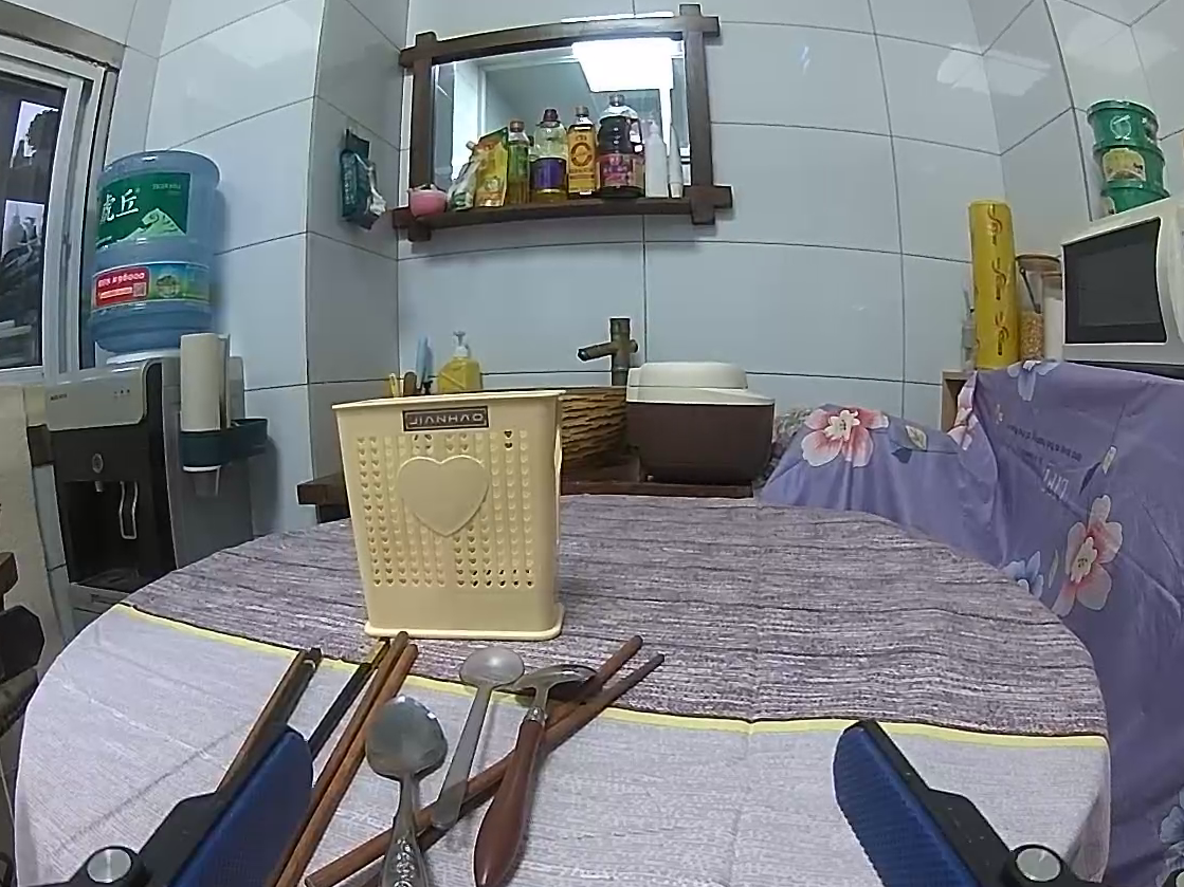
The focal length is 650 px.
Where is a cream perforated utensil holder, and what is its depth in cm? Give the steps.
Pixel: (449, 477)
Opposite edges: (352, 521), (556, 514)
Apparent span = √((556 − 352)² + (521 − 514)²) = 204 px
Actual span ≈ 13.2 cm
Distance = focal length × actual span / apparent span = 650 × 13.2 / 204 = 42.1 cm
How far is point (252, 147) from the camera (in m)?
1.03
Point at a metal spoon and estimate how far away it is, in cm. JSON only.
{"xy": [490, 668], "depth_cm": 35.9}
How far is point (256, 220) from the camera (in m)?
1.07
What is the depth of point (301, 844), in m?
0.21
